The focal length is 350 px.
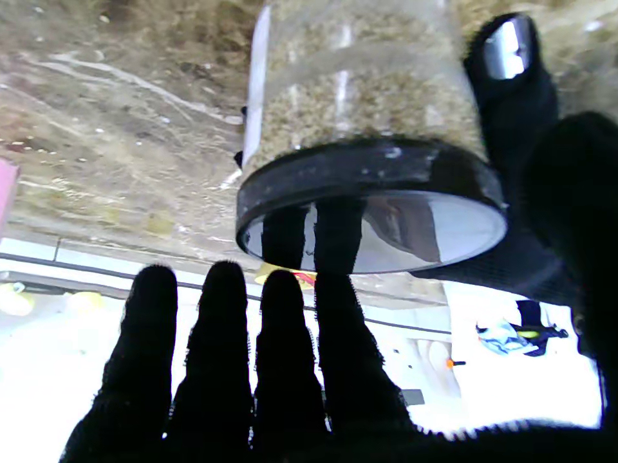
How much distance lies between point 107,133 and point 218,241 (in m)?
0.212

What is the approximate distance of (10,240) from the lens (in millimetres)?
421

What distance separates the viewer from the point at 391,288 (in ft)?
2.129

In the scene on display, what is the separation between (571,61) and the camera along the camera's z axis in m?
0.161

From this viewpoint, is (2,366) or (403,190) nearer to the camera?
(403,190)

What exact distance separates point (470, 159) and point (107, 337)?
1.649 ft

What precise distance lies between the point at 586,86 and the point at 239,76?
0.169m

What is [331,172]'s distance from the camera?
3.13 inches

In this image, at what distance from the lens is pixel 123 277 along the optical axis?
49.8 centimetres

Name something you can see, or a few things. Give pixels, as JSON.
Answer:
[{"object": "clear grain-filled jar", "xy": [365, 83]}]

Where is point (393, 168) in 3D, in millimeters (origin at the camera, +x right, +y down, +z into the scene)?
(18, -14, 78)

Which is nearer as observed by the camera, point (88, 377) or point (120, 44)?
point (120, 44)

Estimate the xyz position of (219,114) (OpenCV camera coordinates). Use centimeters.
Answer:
(-5.0, -6.5, 19.2)

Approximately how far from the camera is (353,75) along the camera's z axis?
3.49 inches

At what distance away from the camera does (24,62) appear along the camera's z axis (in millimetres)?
157

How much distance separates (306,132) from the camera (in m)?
0.087

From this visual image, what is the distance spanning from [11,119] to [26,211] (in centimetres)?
17.6

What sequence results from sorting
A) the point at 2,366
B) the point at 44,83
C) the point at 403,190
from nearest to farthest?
the point at 403,190
the point at 44,83
the point at 2,366
